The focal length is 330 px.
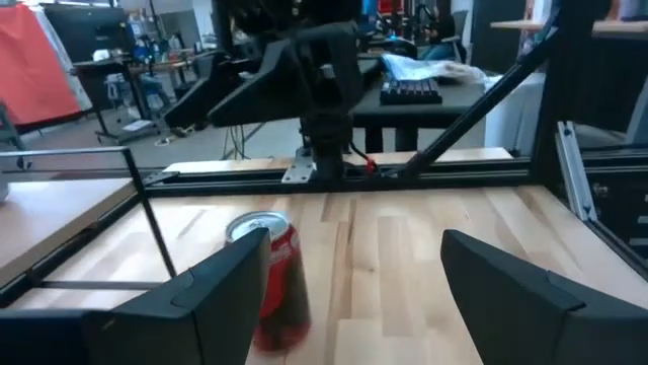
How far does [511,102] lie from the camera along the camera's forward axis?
2.483m

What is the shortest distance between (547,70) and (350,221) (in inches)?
14.35

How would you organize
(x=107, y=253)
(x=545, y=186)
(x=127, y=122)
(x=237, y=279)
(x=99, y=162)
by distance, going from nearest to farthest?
(x=237, y=279) < (x=99, y=162) < (x=107, y=253) < (x=545, y=186) < (x=127, y=122)

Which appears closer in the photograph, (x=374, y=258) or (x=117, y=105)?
(x=374, y=258)

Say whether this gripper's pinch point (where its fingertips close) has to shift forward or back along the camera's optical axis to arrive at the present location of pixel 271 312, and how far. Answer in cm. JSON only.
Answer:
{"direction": "forward", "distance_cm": 17.0}

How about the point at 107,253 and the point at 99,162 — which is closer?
the point at 99,162

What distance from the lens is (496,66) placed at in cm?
337.6

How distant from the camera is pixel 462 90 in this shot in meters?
0.919

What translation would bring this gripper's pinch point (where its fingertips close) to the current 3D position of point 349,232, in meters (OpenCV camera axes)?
(0.023, 0.049, 0.366)

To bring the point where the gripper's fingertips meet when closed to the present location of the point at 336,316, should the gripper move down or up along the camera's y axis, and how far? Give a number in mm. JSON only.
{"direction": "down", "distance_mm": 117}

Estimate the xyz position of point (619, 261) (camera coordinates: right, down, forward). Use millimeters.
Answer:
(334, 86, 370)

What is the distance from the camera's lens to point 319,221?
0.510 m

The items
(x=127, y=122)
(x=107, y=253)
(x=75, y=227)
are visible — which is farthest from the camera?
(x=127, y=122)

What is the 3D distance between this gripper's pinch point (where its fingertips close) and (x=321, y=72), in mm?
172

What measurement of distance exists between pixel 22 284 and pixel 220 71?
1.283 feet

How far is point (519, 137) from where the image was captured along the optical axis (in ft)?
8.478

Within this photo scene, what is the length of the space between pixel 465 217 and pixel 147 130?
14.130ft

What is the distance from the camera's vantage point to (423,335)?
1.014ft

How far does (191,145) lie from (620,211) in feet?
10.756

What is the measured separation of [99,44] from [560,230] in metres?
4.960

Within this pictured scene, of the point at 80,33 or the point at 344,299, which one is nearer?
the point at 344,299

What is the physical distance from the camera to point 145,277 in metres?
0.426

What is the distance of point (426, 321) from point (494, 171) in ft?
1.132

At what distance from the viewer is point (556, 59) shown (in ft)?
1.527

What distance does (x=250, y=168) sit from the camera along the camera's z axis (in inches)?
28.72

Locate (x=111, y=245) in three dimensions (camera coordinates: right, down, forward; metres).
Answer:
(-0.332, 0.093, 0.501)

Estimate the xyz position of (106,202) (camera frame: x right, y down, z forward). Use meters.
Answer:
(-0.206, 0.015, 0.304)
